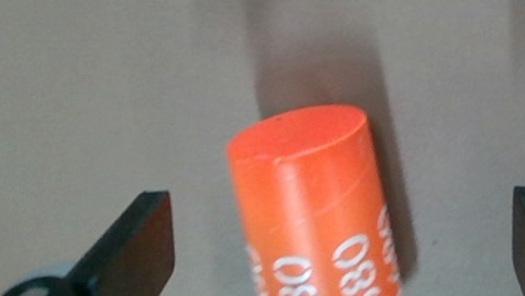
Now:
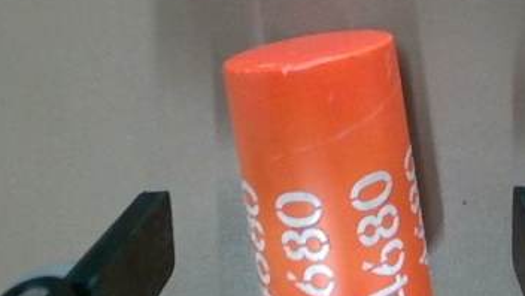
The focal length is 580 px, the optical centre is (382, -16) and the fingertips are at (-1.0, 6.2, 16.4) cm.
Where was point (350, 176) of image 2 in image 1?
[333, 242]
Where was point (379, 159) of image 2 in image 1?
[356, 225]
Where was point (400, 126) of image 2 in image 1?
[374, 194]
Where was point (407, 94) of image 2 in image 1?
[381, 157]
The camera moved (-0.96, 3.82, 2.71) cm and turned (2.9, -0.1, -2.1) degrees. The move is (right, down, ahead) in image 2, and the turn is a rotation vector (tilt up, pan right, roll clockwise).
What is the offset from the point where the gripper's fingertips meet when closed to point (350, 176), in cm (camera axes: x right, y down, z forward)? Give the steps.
Same point in image 1: (333, 242)
Lens distortion: small
Corrected for the turn = (333, 242) rotated by (-2.9, 0.1, 2.1) degrees = (323, 276)
Parallax in y = 276 - 176 = 100 px
Pixels from centre = 276 - (-16) = 292 px
Depth = (focal length * move down - pixels from centre * move ahead) / parallax = (580 * 3.82 - 292 * 2.71) / 100 = (2215.6 - 791.32) / 100 = 1424.28 / 100 = 14.2 cm
Right of the camera = (x - centre x) * depth / focal length = (350 - 382) * 14.2 / 580 = -0.8 cm
Down from the camera = (y - centre y) * depth / focal length = (176 - (-16)) * 14.2 / 580 = 4.7 cm
Offset = (right, down, depth) - fingertips = (-0.8, 4.7, 14.2) - (-1.0, 6.2, 16.4) = (0.2, -1.5, -2.2) cm
Would the fingertips close on that exact spot? maybe
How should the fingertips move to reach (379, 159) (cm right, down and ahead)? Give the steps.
Same point in image 1: (356, 225)
Lens distortion: small
Corrected for the turn = (356, 225) rotated by (-2.9, 0.1, 2.1) degrees = (347, 259)
Parallax in y = 259 - 159 = 100 px
Pixels from centre = 259 - (-16) = 275 px
Depth = (focal length * move down - pixels from centre * move ahead) / parallax = (580 * 3.82 - 275 * 2.71) / 100 = (2215.6 - 745.25) / 100 = 1470.35 / 100 = 14.7 cm
Right of the camera = (x - centre x) * depth / focal length = (379 - 382) * 14.7 / 580 = -0.1 cm
Down from the camera = (y - centre y) * depth / focal length = (159 - (-16)) * 14.7 / 580 = 4.4 cm
Offset = (right, down, depth) - fingertips = (-0.1, 4.4, 14.7) - (-1.0, 6.2, 16.4) = (0.9, -1.8, -1.7) cm
Would the fingertips close on that exact spot? no
